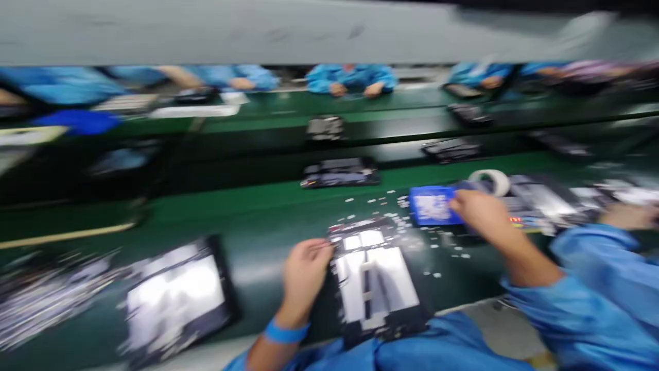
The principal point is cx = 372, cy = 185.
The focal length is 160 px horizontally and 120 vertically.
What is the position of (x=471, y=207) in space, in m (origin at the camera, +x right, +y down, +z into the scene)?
(0.191, 0.056, 0.315)

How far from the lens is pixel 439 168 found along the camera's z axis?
59.5cm

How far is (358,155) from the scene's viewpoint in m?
0.678

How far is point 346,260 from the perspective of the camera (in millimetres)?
351

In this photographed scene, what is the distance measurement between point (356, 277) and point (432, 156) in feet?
1.875

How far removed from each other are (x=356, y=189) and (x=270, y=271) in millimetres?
346

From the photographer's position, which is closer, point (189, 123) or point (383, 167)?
point (383, 167)

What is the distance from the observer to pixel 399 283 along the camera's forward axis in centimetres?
32.5

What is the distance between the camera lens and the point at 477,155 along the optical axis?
2.114 feet

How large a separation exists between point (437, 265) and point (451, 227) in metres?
0.137

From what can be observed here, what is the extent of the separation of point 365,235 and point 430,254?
18.0cm

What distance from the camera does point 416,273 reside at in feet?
1.265

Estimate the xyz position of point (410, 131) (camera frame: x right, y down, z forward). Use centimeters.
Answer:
(30.1, -57.1, 130.1)

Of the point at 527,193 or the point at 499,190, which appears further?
the point at 527,193

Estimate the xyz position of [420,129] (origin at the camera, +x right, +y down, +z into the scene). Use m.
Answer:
(0.382, -0.581, 1.285)

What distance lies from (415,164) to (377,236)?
1.231 feet

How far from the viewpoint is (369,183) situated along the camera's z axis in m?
0.541

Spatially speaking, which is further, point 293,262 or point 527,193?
point 527,193

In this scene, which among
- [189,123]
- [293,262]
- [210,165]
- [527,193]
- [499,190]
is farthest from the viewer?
[189,123]

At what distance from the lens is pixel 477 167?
1.969 ft

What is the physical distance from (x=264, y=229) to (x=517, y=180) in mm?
821

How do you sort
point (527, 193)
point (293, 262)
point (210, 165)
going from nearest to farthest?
point (293, 262)
point (527, 193)
point (210, 165)

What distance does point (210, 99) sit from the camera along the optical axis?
2.813 feet
